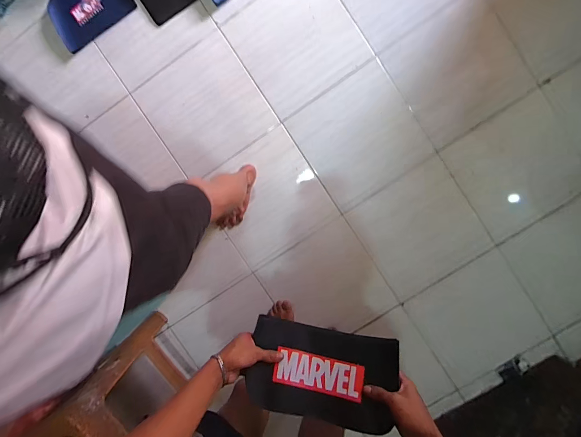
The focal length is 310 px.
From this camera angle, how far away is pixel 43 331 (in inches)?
8.49

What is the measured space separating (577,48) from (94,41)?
1.677m

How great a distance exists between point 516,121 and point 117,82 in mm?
1462

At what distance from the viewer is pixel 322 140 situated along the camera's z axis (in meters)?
1.156

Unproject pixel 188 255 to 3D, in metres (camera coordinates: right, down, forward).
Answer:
(-0.191, 0.068, 0.582)

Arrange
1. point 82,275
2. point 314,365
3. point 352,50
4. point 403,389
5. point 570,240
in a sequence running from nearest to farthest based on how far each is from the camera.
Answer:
point 82,275 → point 403,389 → point 314,365 → point 352,50 → point 570,240

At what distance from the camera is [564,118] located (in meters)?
1.101

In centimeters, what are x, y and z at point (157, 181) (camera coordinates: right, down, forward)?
(-48.9, -13.8, 114.0)

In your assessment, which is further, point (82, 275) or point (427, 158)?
point (427, 158)

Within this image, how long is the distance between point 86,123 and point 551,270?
5.936 feet

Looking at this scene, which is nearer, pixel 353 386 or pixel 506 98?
pixel 353 386

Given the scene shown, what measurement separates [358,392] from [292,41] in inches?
42.82

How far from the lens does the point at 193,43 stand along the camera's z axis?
1.108 meters

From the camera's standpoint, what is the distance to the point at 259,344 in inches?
23.76

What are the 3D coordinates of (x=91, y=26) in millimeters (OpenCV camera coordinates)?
(-712, -686, 1097)

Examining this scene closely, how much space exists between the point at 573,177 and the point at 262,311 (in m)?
1.239

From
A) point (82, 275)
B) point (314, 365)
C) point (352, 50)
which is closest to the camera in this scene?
point (82, 275)

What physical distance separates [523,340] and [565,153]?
704 mm

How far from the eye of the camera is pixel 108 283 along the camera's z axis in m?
0.256

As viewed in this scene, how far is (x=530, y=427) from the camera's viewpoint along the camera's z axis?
3.811 ft

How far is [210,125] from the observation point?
1.150m

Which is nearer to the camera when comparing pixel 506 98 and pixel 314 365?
pixel 314 365

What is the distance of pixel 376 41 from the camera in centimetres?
108.9
